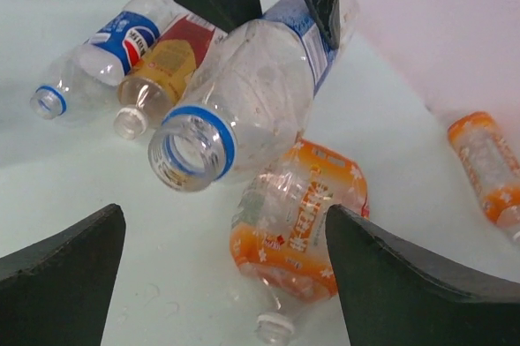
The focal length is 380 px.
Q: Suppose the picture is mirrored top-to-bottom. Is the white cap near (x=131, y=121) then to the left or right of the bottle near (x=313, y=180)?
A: left
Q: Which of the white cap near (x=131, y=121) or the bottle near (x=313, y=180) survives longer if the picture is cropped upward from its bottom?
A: the white cap
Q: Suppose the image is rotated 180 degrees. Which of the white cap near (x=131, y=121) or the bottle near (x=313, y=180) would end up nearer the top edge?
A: the bottle
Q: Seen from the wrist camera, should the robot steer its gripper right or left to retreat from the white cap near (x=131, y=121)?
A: right
